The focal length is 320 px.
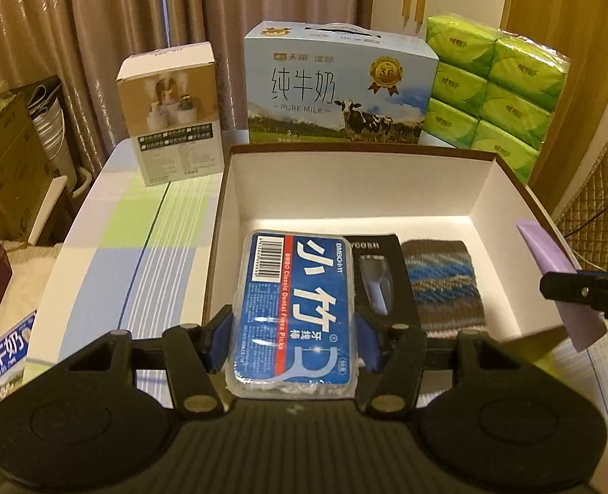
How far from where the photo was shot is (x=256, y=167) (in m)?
0.352

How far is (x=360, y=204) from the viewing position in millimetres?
405

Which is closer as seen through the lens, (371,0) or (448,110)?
(448,110)

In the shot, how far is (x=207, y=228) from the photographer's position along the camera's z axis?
40.4cm

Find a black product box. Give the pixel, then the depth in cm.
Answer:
(379, 271), 31.6 cm

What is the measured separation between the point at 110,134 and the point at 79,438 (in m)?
1.588

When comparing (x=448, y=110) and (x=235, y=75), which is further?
(x=235, y=75)

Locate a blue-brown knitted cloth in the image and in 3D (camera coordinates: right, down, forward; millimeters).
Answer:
(444, 283), at (157, 42, 335)

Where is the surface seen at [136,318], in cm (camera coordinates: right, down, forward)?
(-18.5, 8.1, 31.5)

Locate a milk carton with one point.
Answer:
(339, 90)

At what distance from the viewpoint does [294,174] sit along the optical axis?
14.28 inches

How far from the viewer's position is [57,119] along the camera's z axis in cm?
95.2

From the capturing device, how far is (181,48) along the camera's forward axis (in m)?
0.375

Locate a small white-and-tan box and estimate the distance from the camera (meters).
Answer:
(171, 111), 0.375 meters

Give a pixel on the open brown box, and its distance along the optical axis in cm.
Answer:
(347, 185), 38.0 cm

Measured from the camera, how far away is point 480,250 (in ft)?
1.302

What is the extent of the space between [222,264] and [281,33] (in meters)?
0.331

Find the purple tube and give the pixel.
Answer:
(547, 251)

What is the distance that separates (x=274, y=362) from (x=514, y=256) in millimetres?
350

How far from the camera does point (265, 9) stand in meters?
0.979

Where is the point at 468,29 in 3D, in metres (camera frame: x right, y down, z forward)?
(0.281, -0.361, 0.394)

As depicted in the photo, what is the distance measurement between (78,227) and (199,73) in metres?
0.283

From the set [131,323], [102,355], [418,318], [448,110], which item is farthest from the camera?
[448,110]
